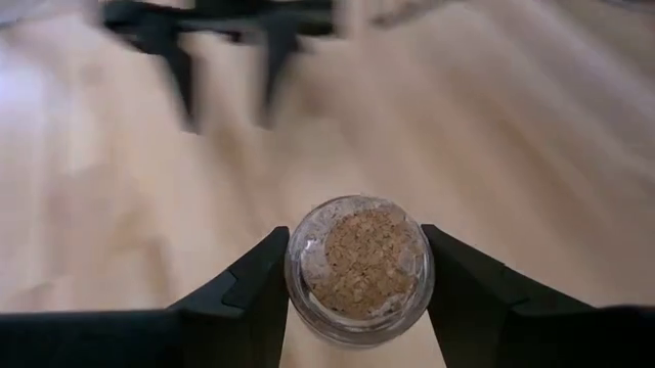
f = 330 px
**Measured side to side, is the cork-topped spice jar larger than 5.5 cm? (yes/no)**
no

